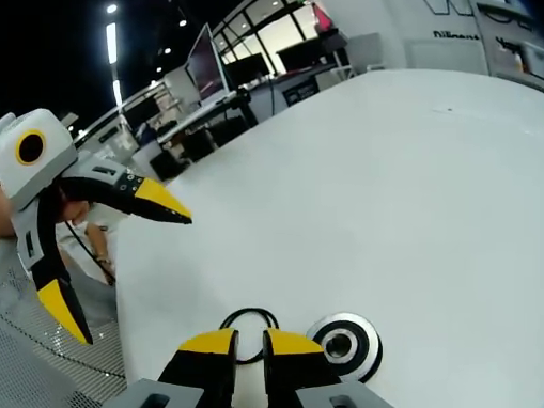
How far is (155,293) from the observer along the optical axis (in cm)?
21.0

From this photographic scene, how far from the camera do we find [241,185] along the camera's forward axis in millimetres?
337

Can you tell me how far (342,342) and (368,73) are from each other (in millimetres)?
1069

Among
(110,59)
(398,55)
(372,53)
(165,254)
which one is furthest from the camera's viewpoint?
(110,59)

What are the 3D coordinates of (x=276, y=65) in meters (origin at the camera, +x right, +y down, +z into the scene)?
(0.129, -2.407, 3.398)

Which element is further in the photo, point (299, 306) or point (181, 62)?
point (181, 62)

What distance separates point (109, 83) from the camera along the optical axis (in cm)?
295.6

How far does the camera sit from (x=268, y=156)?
0.389 metres

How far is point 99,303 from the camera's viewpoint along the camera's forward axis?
0.220 meters

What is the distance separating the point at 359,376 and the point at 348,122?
15.75 inches

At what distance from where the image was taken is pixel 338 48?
181.9 cm

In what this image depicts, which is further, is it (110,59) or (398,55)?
(110,59)

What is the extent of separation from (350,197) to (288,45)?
373.1 centimetres

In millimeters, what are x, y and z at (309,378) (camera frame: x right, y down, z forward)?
(15, 62, 62)

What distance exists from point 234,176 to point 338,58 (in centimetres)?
229.3

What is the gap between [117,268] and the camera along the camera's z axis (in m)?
0.289

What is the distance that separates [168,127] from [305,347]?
2.792 ft

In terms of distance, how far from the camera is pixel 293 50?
2700 mm

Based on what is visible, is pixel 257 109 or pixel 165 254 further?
pixel 257 109

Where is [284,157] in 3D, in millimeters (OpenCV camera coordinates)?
(21, -75, 359)

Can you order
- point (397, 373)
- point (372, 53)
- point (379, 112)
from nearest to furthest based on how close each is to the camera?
point (397, 373) → point (379, 112) → point (372, 53)

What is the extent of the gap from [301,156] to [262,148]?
119 mm

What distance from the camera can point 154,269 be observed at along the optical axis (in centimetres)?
24.7
